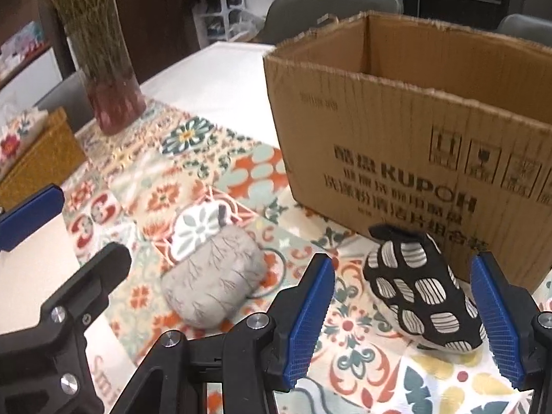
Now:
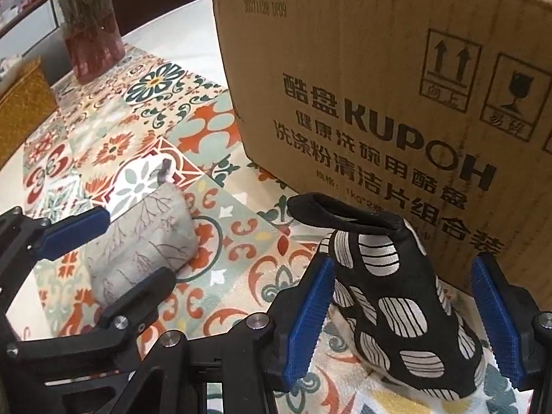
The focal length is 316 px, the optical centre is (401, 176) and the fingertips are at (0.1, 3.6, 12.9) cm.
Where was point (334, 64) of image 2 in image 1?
[373, 142]
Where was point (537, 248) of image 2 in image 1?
[509, 245]
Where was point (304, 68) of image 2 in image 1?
[351, 143]
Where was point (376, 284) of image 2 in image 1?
[413, 272]
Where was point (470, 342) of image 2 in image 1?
[474, 308]
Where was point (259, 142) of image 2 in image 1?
[308, 189]
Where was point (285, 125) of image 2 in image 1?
[334, 177]
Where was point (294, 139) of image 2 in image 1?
[340, 186]
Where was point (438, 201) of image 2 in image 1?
[445, 221]
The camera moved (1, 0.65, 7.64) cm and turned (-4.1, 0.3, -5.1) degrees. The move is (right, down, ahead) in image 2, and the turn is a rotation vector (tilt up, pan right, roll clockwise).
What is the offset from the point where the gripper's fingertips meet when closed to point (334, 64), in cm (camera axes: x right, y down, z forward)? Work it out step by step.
Match in image 1: (373, 142)
Lens distortion: too large to triangulate
Estimated depth ~ 11.1 cm
Right of the camera ~ -2.5 cm
Down from the camera ~ -4.2 cm
Offset = (right, down, depth) - fingertips = (-2.5, -4.2, 11.1) - (0.1, 3.6, 12.9) = (-2.6, -7.8, -1.8) cm
Is that point where the fingertips would close? no
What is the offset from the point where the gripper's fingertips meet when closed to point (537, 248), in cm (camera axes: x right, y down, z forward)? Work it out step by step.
Match in image 1: (509, 245)
Lens distortion: significant, but it mostly cancels in the depth
Corrected for the turn = (509, 245) rotated by (4.1, -0.3, 5.1) degrees = (500, 231)
Shift in x = 500 - 537 = -37 px
Pixels from centre = 500 - 401 = 99 px
Depth = (focal length * move right - pixels from centre * move ahead) / shift = (316 * 1 - 99 * 7.64) / (-37) = (316 - 756.36) / (-37) = -440.36 / (-37) = 11.9 cm
Right of the camera ~ 5.6 cm
Down from the camera ~ 2.9 cm
Offset = (right, down, depth) - fingertips = (5.6, 2.9, 11.9) - (0.1, 3.6, 12.9) = (5.5, -0.7, -1.0) cm
Is that point where the fingertips would close? no
